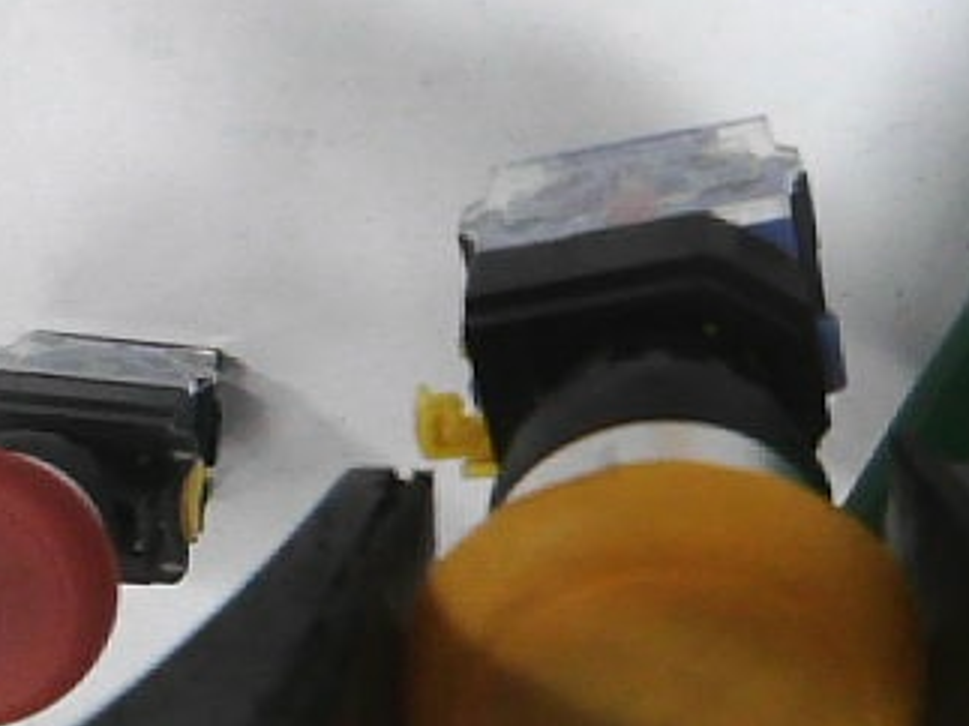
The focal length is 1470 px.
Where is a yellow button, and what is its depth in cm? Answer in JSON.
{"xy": [664, 658], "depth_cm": 10.2}
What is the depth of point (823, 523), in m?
0.106
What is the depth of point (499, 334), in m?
0.138
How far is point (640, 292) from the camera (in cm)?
13.6
